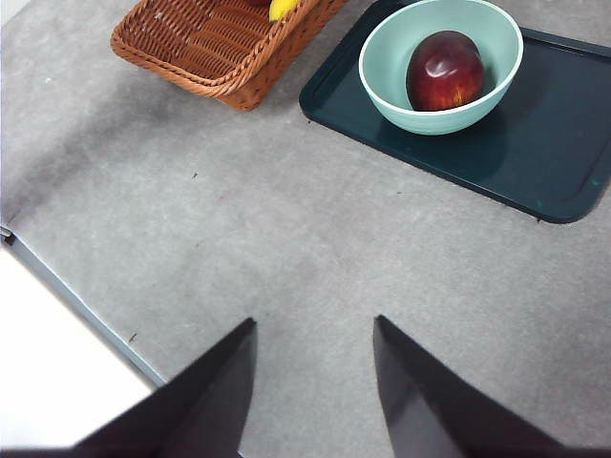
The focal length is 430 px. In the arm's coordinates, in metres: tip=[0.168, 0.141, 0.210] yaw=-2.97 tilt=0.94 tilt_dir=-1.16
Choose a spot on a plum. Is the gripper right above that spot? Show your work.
Plum: pixel (445, 71)
Spot straight below the gripper: (401, 414)
Offset right in the picture ≈ 0.063 m
Offset up in the picture ≈ 0.224 m
Picture right, in the arm's axes = (cos(yaw), sin(yaw)) = (cos(-2.97), sin(-2.97)) = (-0.985, -0.171)
Picture up, in the arm's axes = (-sin(yaw), cos(yaw)) = (0.171, -0.985)
Move = offset right · picture right + offset up · picture up = 0.063 · (-0.985, -0.171) + 0.224 · (0.171, -0.985) = (-0.024, -0.231) m
New position = tip + move = (0.168, 0.141) + (-0.024, -0.231) = (0.144, -0.090) m
Length of the move = √((-0.024)² + (-0.231)²) = 0.232 m
Lined up (within 0.02 m)? 0.232 ≥ 0.02, so no
